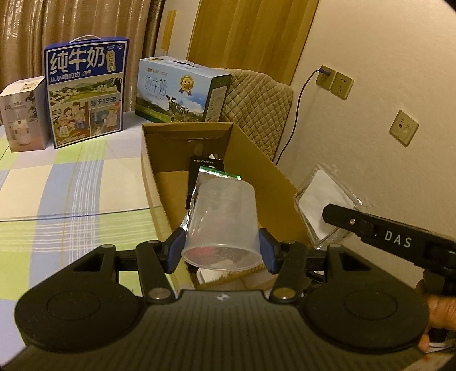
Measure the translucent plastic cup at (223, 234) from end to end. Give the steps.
Actual size: about 7.5 cm
Edges: (220, 270), (228, 178)
Size in the image = sqrt((228 - 220)^2 + (270 - 178)^2) = 92 px
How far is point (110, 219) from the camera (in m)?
0.366
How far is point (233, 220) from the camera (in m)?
0.146
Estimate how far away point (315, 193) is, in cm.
21.2
